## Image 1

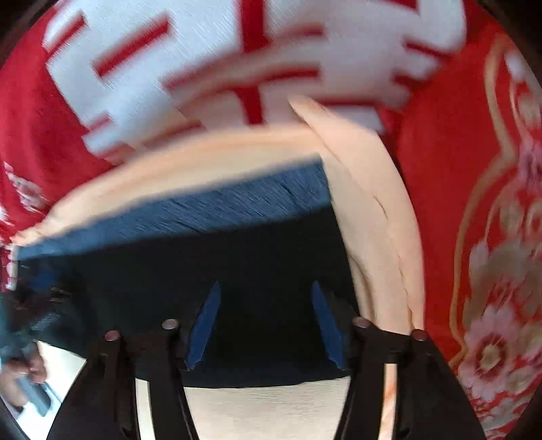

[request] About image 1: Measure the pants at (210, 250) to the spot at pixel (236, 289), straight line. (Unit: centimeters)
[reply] 4.1
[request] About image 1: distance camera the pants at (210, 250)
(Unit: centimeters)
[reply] 18.0
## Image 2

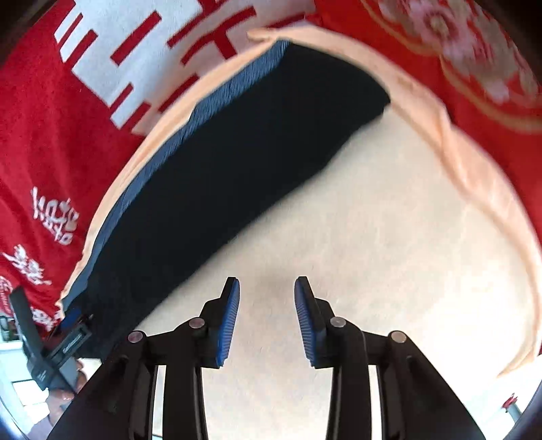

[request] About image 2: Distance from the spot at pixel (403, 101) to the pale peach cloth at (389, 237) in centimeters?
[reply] 17.1
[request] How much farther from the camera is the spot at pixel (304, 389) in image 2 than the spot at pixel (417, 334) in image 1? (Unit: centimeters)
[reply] 11.5
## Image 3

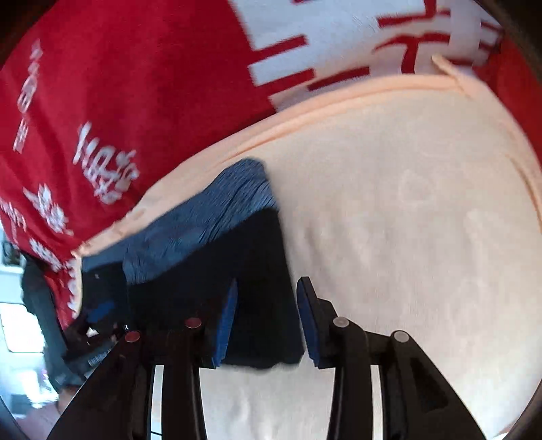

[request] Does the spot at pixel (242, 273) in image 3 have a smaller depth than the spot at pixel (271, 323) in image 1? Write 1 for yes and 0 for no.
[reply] 0
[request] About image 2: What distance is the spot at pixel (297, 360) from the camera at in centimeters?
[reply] 18.8
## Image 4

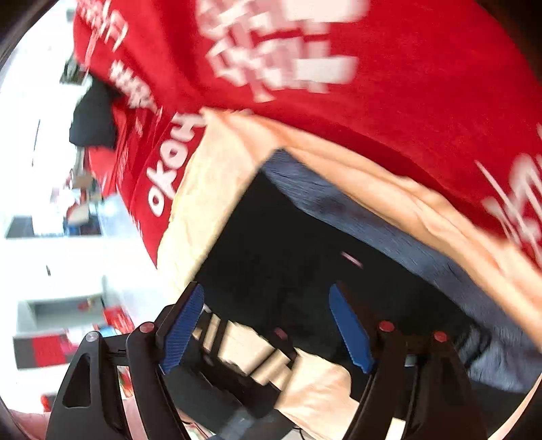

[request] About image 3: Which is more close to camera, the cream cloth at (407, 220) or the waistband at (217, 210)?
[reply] cream cloth
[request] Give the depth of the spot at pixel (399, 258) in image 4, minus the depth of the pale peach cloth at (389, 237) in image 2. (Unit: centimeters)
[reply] 2.8
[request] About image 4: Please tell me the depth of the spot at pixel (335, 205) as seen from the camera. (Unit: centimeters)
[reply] 23.0
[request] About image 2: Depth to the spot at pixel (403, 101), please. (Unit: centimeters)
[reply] 17.9
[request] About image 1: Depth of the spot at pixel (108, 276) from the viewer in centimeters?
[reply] 18.8
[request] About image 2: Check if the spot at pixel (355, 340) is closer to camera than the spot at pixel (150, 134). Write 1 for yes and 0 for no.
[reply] 1
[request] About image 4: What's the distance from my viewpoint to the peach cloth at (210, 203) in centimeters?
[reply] 35.9
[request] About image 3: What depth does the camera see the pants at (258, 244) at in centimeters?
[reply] 20.9
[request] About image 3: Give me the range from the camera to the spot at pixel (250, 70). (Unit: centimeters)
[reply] 16.7
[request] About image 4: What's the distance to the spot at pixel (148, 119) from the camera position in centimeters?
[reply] 57.6
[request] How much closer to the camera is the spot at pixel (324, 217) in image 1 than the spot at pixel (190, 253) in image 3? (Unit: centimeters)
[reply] 7.2
